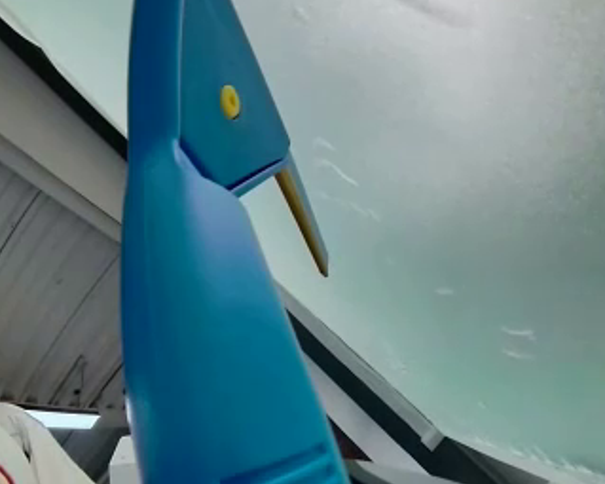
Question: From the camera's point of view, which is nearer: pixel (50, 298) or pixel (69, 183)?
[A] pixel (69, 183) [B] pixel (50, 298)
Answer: [A]

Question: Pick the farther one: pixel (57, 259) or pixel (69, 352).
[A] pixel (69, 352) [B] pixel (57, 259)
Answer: [A]

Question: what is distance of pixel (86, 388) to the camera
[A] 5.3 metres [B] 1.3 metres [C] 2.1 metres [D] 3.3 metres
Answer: [C]

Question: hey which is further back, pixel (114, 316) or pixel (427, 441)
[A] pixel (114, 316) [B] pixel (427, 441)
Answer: [A]

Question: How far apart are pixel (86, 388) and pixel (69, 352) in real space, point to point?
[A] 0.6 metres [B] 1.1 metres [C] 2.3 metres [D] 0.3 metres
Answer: [A]

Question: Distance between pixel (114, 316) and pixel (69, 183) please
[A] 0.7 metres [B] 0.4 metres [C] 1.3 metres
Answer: [C]

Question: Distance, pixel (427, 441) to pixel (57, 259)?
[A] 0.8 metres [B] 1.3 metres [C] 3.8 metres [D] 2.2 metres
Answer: [D]

